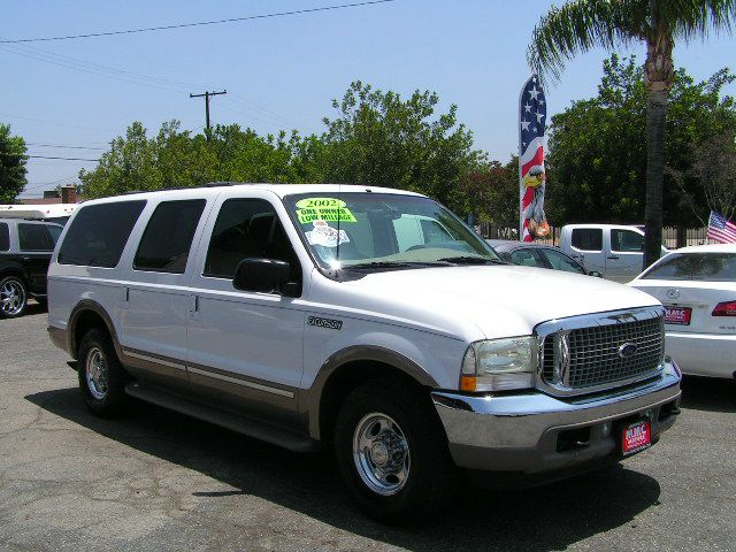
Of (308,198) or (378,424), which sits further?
(308,198)

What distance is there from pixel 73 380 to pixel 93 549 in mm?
4860

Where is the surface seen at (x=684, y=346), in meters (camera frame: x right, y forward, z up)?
(2.96, 6.93, -0.66)

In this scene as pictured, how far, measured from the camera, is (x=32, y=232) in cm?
1511

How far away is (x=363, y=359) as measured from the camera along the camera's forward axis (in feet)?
13.7

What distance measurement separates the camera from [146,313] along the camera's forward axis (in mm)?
5875

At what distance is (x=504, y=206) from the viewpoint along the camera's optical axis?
49781mm

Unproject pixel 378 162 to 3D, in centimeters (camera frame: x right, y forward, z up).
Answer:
(44, 3000, 458)

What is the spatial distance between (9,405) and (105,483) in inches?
113

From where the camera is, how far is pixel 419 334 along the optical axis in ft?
12.8

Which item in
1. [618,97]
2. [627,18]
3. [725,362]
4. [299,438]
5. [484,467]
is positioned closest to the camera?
[484,467]

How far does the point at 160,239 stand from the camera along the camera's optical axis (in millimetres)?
5977

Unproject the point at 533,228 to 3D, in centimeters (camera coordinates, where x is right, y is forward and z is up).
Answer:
(357, 1606, 103)

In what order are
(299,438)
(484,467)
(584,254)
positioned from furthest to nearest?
1. (584,254)
2. (299,438)
3. (484,467)

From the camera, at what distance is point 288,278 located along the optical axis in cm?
461

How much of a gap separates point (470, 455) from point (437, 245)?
6.30 feet

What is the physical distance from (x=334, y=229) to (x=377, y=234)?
33cm

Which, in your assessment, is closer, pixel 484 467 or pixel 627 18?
pixel 484 467

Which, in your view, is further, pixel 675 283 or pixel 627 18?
pixel 627 18

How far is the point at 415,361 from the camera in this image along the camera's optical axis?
3895 millimetres

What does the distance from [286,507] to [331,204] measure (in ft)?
6.62

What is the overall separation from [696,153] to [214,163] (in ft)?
76.4

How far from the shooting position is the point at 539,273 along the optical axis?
494 centimetres
